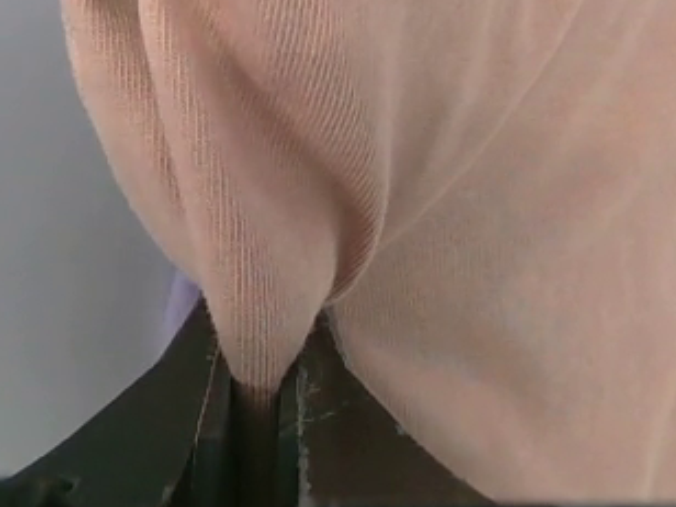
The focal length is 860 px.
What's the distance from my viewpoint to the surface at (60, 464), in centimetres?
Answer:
About 7.7 centimetres
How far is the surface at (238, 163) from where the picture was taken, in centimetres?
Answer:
About 9.7 centimetres
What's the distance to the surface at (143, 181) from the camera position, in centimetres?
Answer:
About 10.2 centimetres
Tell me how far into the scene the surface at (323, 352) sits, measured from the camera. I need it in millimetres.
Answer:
About 112 millimetres
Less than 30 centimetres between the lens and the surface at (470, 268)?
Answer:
Yes
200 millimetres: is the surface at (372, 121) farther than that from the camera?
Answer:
No
